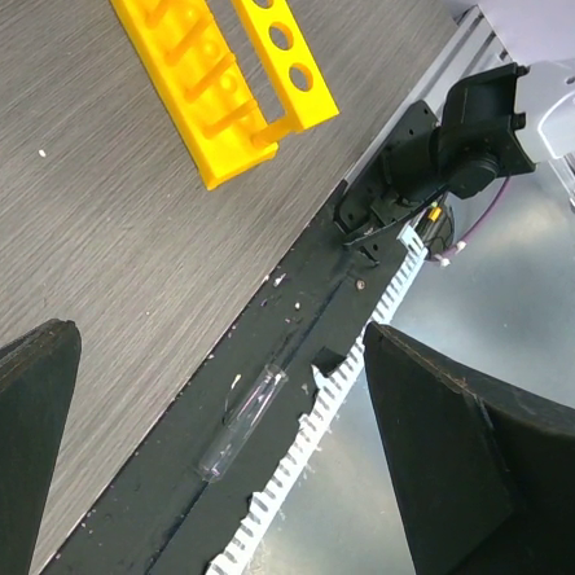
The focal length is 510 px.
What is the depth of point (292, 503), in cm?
41.2
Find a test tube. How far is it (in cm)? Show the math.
Location: (246, 416)
Edges: (204, 477), (280, 368)
Span in pixels = √((280 - 204)² + (477 - 368)²) = 133 px
True span ≈ 10.4 cm
Depth = focal length · true span / span in pixels = 510 · 10.4 / 133 = 39.9 cm
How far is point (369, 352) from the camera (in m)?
0.142
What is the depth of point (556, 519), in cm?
6.4
